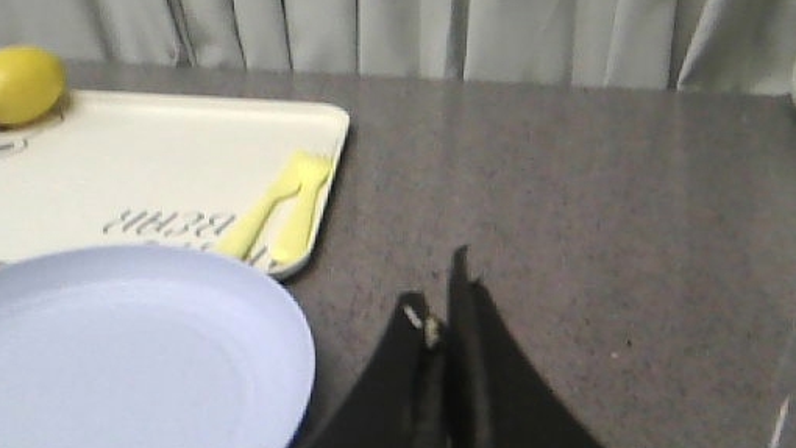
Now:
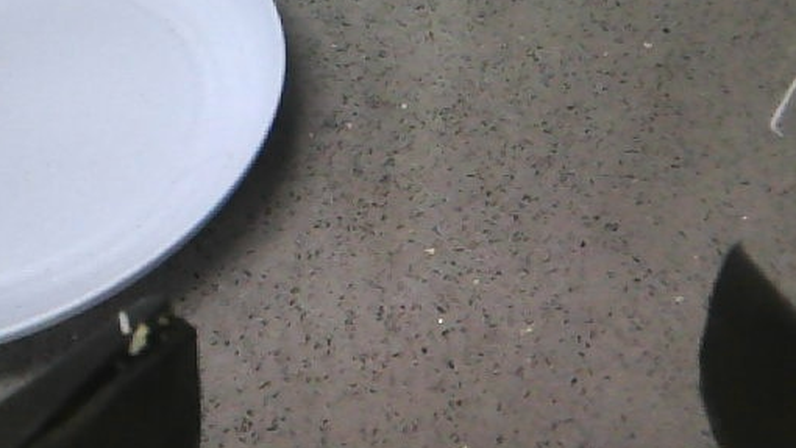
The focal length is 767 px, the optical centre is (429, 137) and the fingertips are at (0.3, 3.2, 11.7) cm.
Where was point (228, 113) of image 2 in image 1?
[264, 415]
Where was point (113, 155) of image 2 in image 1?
out of view
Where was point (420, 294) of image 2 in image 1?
out of view
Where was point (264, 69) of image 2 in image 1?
[297, 377]
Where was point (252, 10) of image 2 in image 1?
[289, 330]
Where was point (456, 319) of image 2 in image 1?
out of view
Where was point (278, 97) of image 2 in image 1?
[307, 399]
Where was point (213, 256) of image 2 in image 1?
out of view
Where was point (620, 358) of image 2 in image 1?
out of view
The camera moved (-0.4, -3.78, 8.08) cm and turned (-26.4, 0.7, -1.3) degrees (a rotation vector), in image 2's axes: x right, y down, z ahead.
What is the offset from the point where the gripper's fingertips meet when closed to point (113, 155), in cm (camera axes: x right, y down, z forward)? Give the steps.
Same point in image 1: out of view, so can't triangulate
Depth ≈ 30.0 cm
Right of the camera = (x − centre x) × depth ÷ focal length = (113 − 429) × 30.0 ÷ 767 = -12.4 cm
Down from the camera = (y − centre y) × depth ÷ focal length = (155 − 137) × 30.0 ÷ 767 = 0.7 cm
Offset = (right, down, depth) − fingertips = (-12.4, 0.7, 30.0) − (0.3, 3.2, 11.7) = (-12.7, -2.5, 18.3) cm
Between the fingers? no
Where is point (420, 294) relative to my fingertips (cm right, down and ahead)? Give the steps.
Same point in image 1: out of view, so can't triangulate
Depth ≈ 27.6 cm
Right of the camera = (x − centre x) × depth ÷ focal length = (420 − 429) × 27.6 ÷ 767 = -0.3 cm
Down from the camera = (y − centre y) × depth ÷ focal length = (294 − 137) × 27.6 ÷ 767 = 5.6 cm
Offset = (right, down, depth) − fingertips = (-0.3, 5.6, 27.6) − (0.3, 3.2, 11.7) = (-0.6, 2.4, 15.9) cm
Between the fingers? no
